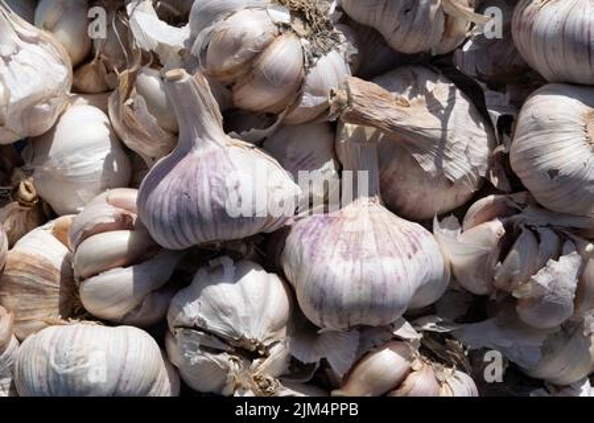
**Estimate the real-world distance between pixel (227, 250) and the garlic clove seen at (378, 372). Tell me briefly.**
Straight line: 6.2 cm.

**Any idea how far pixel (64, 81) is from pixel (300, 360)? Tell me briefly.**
That's roughly 12.6 cm.

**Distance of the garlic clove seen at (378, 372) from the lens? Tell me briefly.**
Around 43.3 cm.

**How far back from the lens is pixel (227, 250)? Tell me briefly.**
I'd estimate 44.3 cm.

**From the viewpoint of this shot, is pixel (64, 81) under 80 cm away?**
yep

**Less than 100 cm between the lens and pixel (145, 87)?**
yep

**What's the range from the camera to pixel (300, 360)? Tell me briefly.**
It's about 44.1 cm away.

